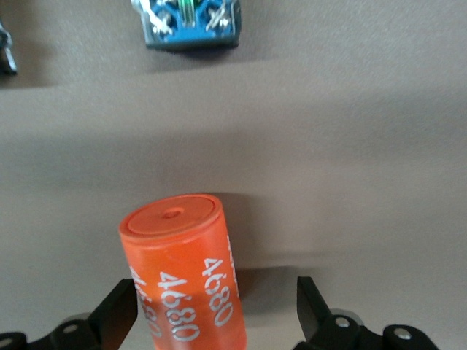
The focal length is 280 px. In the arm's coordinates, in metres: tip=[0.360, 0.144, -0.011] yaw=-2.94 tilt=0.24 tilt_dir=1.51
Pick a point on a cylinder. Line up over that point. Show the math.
Cylinder: pixel (182, 270)
Spot straight below the gripper: (218, 284)
Offset right in the image ≈ -0.008 m
Offset up in the image ≈ 0.042 m
Image right, in the arm's axes = (cos(yaw), sin(yaw)) = (cos(-2.94), sin(-2.94)) = (-0.980, -0.200)
Image up, in the arm's axes = (-sin(yaw), cos(yaw)) = (0.200, -0.980)
Move = offset right · image right + offset up · image up = -0.008 · (-0.980, -0.200) + 0.042 · (0.200, -0.980) = (0.016, -0.040) m
New position = tip + move = (0.360, 0.144) + (0.016, -0.040) = (0.376, 0.104) m
Length of the move = √(0.016² + (-0.040)²) = 0.043 m
Lined up already (within 0.02 m)? 0.043 ≥ 0.02, so no
